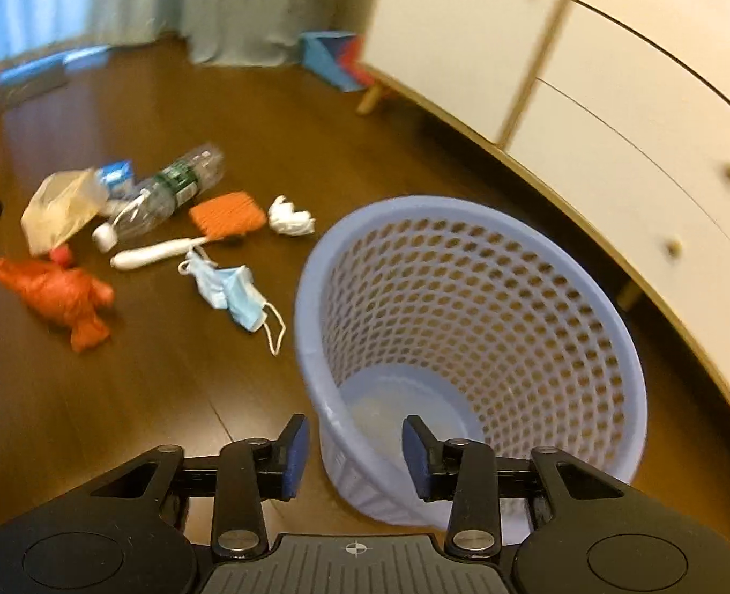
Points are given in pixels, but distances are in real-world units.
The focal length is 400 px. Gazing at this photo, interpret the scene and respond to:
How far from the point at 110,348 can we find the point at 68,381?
0.063 metres

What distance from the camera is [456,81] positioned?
1.859 ft

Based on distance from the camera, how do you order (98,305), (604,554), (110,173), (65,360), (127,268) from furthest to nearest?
1. (110,173)
2. (127,268)
3. (98,305)
4. (65,360)
5. (604,554)

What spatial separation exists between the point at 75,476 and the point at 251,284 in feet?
0.974

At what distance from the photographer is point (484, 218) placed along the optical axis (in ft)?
0.947

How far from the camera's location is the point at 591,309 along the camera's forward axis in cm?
27.4

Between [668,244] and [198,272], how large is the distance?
1.926ft

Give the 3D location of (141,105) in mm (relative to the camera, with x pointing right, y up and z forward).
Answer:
(-492, 438, 721)

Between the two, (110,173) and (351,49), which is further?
(351,49)

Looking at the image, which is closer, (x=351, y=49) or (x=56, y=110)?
(x=56, y=110)

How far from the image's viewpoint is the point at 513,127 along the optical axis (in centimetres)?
52.9

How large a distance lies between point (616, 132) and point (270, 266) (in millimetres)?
485

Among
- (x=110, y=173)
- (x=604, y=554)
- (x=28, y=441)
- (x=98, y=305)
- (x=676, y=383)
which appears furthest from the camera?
(x=676, y=383)

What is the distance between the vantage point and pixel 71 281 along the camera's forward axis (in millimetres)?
361

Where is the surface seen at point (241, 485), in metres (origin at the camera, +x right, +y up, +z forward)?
(-0.024, -0.036, 0.069)

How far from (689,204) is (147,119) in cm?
93.2

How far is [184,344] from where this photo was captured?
15.92 inches

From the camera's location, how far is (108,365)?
0.362m

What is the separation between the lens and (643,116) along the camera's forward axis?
36.8 cm

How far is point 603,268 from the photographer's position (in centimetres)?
74.1

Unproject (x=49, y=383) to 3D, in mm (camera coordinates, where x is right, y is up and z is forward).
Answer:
(-339, -85, 325)

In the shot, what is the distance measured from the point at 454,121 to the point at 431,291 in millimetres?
404
